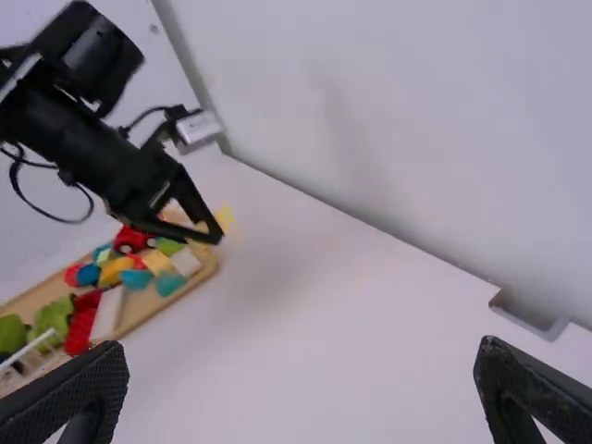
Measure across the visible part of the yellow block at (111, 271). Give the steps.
Actual size: about 6.1 cm
Endpoints: (98, 285), (126, 257)
Size in pixels = sqrt((126 - 98)^2 + (285 - 257)^2) = 40 px
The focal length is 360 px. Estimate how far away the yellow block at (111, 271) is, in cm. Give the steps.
Distance = focal length * actual size / size in pixels = 360 * 6.1 / 40 = 54.9 cm
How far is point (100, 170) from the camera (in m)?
0.304
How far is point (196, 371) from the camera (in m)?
0.420
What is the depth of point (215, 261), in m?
0.567
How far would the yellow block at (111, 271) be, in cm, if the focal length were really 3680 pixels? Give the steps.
Distance = focal length * actual size / size in pixels = 3680 * 6.1 / 40 = 561.2 cm
